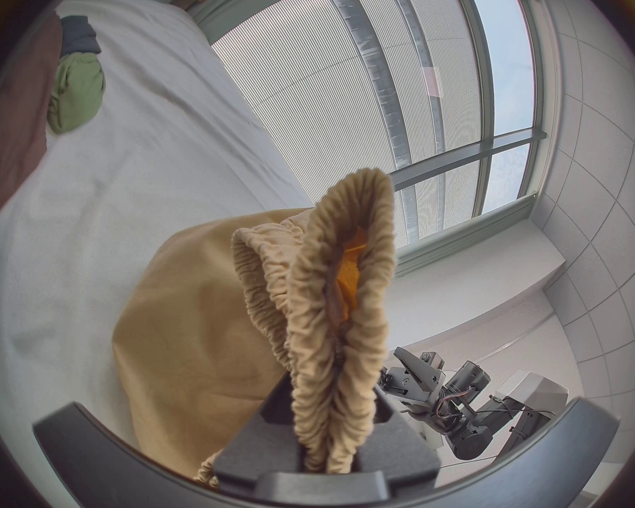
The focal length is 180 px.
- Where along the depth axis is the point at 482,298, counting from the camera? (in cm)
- 146.9cm
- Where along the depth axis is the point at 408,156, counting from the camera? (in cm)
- 124.5cm
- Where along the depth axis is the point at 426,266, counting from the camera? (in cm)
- 193.7cm
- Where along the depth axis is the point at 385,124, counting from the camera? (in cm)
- 104.8cm
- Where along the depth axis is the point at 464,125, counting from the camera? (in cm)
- 102.8cm
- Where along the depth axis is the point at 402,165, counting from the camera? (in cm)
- 130.4cm
